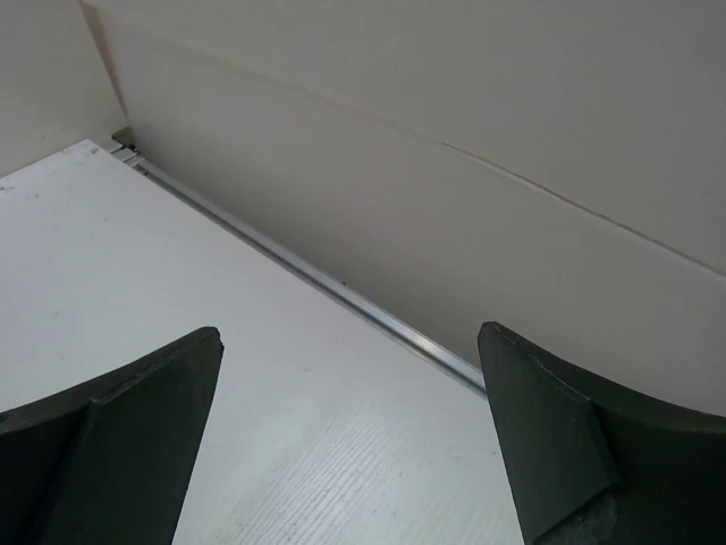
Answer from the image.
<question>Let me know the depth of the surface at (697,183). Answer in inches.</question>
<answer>8.6</answer>
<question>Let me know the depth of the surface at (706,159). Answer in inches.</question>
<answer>8.3</answer>
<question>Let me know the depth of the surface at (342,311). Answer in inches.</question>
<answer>15.4</answer>
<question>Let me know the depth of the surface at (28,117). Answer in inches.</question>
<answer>19.3</answer>
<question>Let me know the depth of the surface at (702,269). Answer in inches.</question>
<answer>9.6</answer>
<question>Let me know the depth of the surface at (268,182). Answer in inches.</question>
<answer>18.2</answer>
